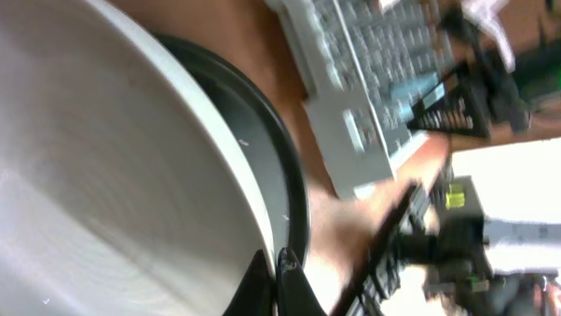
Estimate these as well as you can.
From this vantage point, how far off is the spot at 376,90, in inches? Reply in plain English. 23.9 inches.
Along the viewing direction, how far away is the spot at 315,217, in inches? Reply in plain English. It's roughly 17.9 inches from the lens.
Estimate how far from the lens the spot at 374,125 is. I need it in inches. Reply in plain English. Roughly 16.9 inches from the viewpoint.
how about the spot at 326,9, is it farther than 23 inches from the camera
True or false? False.
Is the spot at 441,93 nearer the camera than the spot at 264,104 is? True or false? True.
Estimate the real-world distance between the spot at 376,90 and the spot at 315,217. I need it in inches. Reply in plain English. Somewhere around 12.0 inches.
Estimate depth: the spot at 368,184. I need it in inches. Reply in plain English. Maybe 18.0 inches.
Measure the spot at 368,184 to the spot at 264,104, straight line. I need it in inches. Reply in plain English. Around 7.8 inches.
